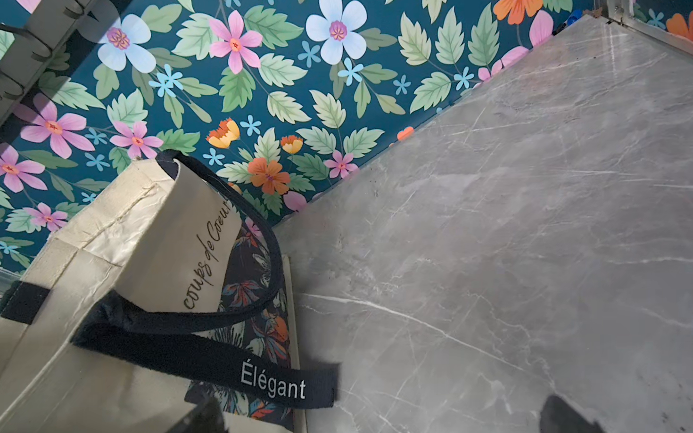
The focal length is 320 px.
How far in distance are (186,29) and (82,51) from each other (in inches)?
5.77

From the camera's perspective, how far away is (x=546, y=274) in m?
0.275

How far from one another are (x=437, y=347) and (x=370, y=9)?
16.06 inches

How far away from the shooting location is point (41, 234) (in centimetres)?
68.4

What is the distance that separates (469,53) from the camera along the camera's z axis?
47.1 cm

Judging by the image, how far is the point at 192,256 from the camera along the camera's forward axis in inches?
11.42

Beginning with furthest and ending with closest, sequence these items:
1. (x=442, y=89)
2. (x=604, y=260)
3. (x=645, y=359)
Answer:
(x=442, y=89)
(x=604, y=260)
(x=645, y=359)

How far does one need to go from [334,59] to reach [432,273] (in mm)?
323

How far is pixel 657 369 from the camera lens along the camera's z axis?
0.641 feet

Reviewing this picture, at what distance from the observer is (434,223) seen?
39.5 centimetres

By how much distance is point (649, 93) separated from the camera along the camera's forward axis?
0.311 metres

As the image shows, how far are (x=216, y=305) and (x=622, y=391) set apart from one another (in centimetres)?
32.5

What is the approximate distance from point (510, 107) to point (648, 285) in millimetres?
275

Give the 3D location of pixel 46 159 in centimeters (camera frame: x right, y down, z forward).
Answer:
(-49.3, -8.6, 57.8)

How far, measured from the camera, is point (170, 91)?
50.9 centimetres

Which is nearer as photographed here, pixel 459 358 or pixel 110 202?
pixel 459 358

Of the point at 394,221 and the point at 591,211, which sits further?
the point at 394,221

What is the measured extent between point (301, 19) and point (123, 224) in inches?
13.22

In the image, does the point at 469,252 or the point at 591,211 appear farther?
the point at 469,252

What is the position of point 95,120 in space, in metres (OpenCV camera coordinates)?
(-0.386, -0.137, 0.536)

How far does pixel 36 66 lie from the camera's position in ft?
1.479

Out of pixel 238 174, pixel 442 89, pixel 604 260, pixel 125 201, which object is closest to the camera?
pixel 604 260

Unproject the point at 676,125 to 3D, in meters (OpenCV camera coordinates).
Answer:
(0.314, -0.080, 0.277)
